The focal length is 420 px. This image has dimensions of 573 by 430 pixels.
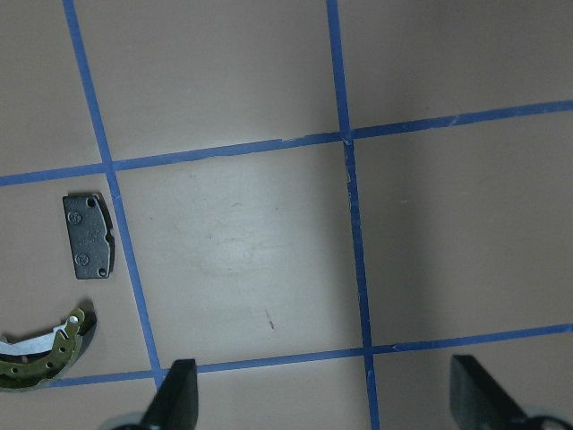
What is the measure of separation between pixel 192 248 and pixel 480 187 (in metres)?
0.301

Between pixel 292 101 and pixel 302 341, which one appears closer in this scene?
pixel 292 101

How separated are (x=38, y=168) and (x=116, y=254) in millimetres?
116

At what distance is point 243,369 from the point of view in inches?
18.60

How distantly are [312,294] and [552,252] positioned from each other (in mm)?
255

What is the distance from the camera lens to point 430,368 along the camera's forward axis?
46.8 cm

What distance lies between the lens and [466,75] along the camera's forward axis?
39.0 cm

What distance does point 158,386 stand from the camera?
0.481m

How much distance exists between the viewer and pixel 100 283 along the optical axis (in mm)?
450

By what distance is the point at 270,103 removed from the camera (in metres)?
0.400

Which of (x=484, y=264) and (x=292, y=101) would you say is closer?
(x=292, y=101)

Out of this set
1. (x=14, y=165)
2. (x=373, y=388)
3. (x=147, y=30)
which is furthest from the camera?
(x=373, y=388)

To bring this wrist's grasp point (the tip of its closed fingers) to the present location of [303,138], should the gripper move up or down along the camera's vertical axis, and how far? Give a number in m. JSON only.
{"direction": "up", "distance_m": 0.134}

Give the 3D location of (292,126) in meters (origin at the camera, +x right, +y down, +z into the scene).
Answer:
(0.003, -0.088, 0.405)

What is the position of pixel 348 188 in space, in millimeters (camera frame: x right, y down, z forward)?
(60, -28, 419)

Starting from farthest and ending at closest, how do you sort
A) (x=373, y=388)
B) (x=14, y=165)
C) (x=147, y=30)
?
(x=373, y=388), (x=14, y=165), (x=147, y=30)

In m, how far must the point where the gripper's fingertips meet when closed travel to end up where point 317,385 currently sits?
0.344

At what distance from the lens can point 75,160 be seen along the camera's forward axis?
418 millimetres

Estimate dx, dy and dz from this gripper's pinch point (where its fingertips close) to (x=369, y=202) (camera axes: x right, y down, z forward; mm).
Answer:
(69, -72, 262)

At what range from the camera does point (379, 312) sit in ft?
1.482

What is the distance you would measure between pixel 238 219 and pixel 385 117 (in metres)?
0.177

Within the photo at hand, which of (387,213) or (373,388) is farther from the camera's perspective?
(373,388)

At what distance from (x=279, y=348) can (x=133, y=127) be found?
28.0 cm

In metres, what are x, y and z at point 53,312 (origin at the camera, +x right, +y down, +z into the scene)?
(-0.261, 0.106, 0.460)

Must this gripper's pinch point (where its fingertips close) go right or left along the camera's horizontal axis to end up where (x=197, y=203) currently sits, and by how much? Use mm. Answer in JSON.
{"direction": "left", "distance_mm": 106}

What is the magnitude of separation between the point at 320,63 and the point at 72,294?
1.175 ft

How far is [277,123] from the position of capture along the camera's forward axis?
40.5 centimetres
